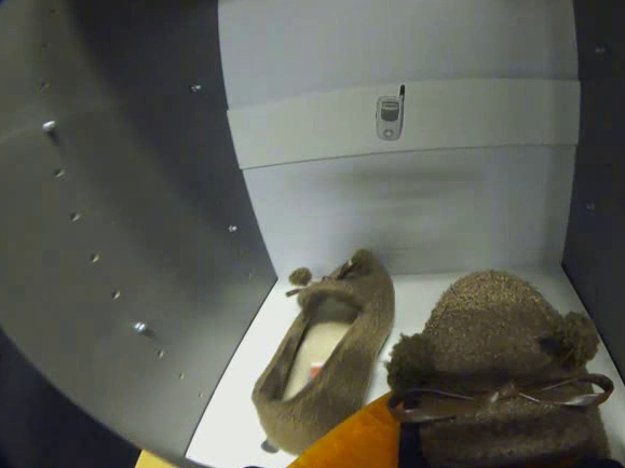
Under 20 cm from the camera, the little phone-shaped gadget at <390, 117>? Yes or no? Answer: no
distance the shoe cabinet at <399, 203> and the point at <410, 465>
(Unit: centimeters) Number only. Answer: 30.5
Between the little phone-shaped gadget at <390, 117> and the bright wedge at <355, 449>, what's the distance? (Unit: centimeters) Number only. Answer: 30.0
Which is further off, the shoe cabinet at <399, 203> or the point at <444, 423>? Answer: shoe cabinet at <399, 203>
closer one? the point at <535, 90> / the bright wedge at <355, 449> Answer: bright wedge at <355, 449>
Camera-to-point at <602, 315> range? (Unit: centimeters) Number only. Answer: 21.9
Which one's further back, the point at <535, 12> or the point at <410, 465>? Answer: point at <535, 12>
